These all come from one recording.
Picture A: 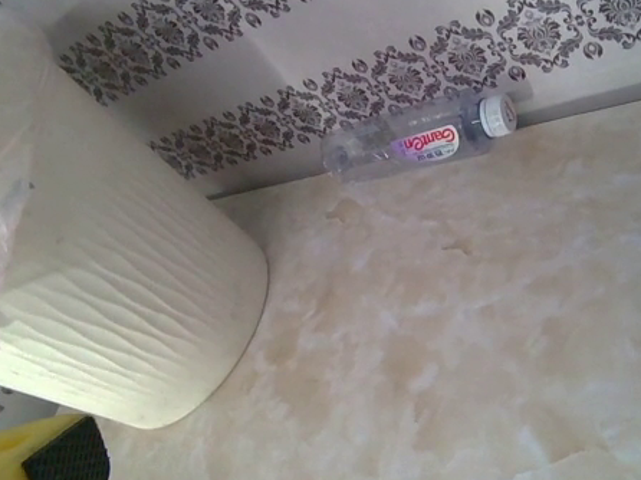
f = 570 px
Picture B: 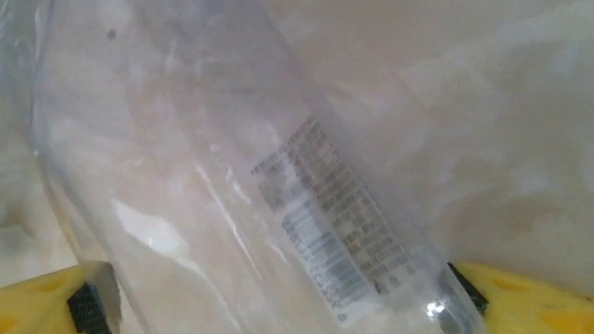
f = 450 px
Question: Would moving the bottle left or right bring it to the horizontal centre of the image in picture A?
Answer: left

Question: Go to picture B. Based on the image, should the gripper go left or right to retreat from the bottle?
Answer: right

